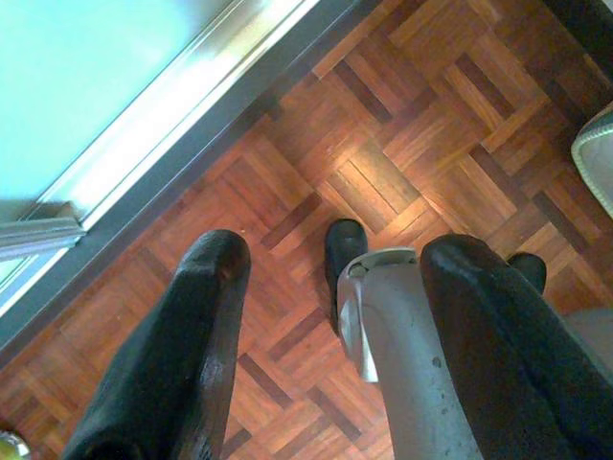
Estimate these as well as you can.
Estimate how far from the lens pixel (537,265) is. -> 614 millimetres
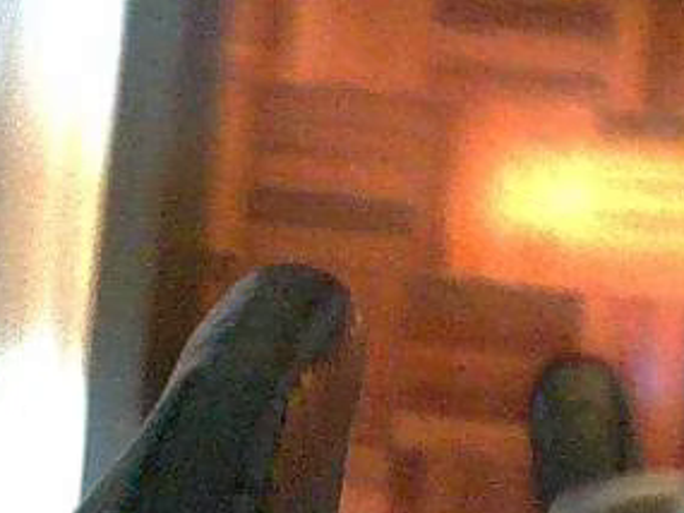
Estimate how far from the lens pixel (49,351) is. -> 642 millimetres
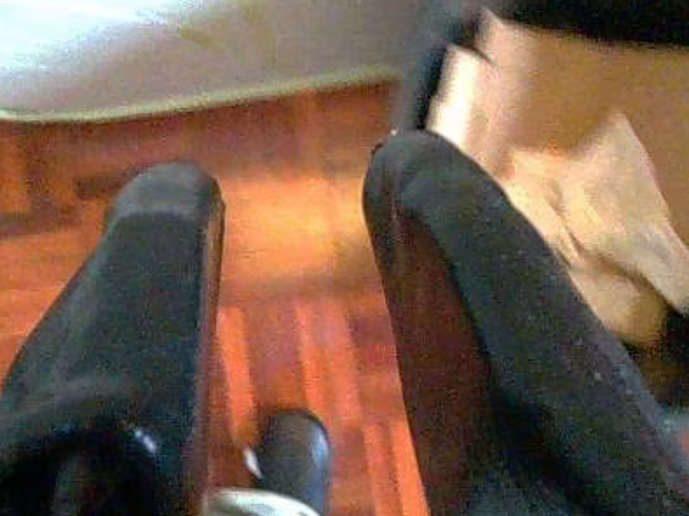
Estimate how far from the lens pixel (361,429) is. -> 677 millimetres
